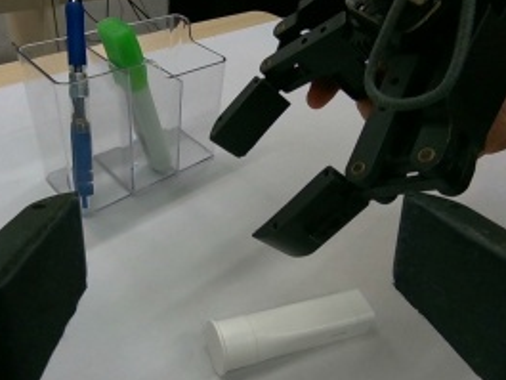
> the white tube at x=291, y=329 how wide
(Unit: cm) Answer in JSON.
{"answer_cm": 2.3}
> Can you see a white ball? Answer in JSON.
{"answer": false}
> Depth of the marker at x=132, y=86 from the viewer (cm)? Answer in JSON.
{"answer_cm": 25.1}
> Locate the blue pen with one point. Answer in JSON.
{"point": [79, 90]}
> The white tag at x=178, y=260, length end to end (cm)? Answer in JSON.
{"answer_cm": null}
